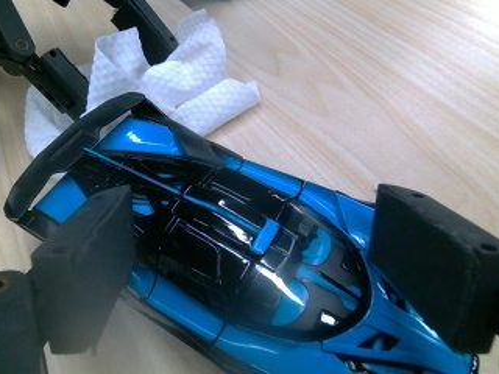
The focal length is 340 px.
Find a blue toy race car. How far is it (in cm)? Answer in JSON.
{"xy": [253, 273], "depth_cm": 9.4}
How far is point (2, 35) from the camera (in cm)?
13.7
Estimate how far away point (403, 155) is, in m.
0.151
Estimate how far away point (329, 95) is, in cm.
17.9
